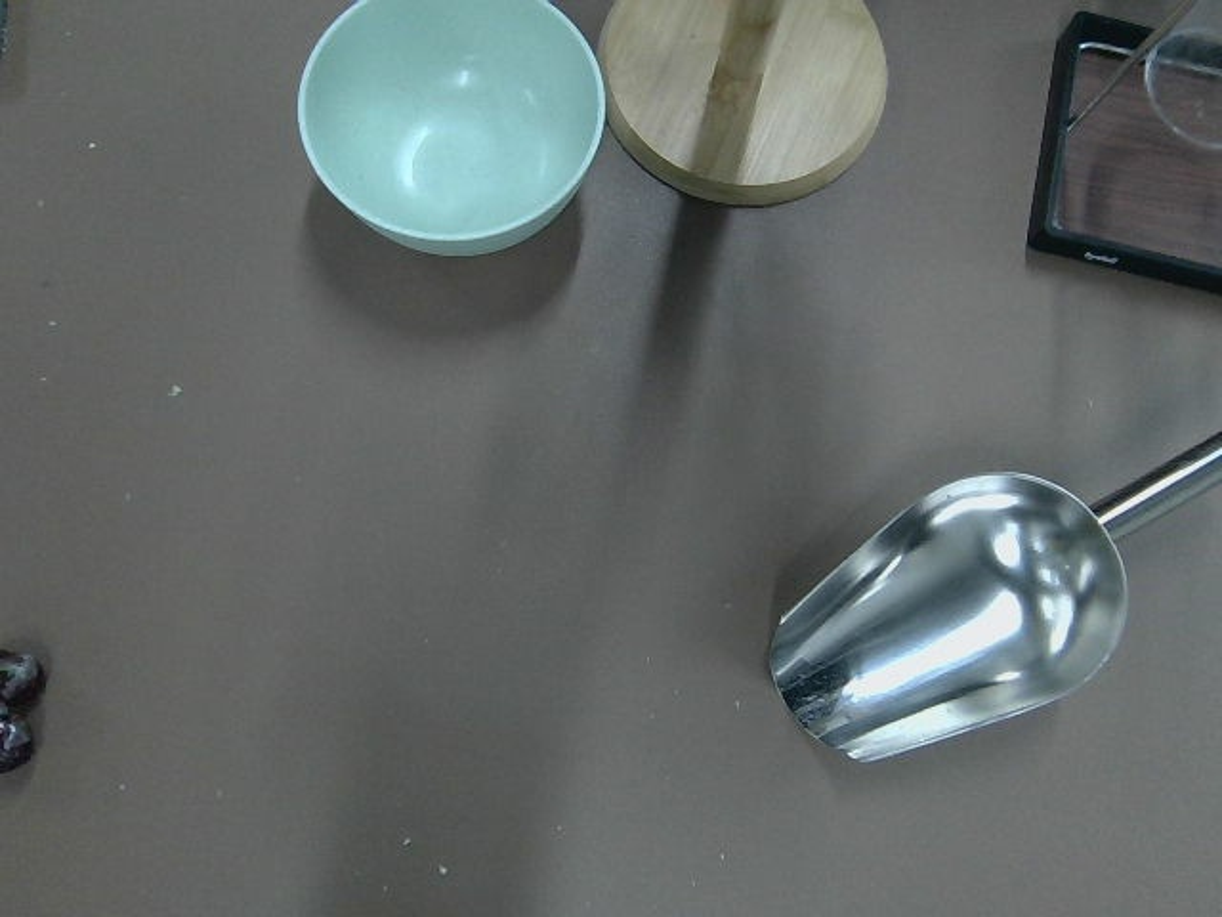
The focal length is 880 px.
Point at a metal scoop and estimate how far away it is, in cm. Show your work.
Pixel: (978, 610)
Edge pixels: (971, 479), (1045, 701)
Apparent span = sqrt((1045 - 971)^2 + (701 - 479)^2) = 234 px
Actual span ≈ 9.6 cm
Distance from the camera = focal length * actual span / apparent span = 880 * 9.6 / 234 = 36.1 cm
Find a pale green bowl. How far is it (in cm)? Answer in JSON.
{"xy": [451, 113], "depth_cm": 43.7}
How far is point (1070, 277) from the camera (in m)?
0.443
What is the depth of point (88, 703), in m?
0.380
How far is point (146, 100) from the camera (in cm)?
44.6
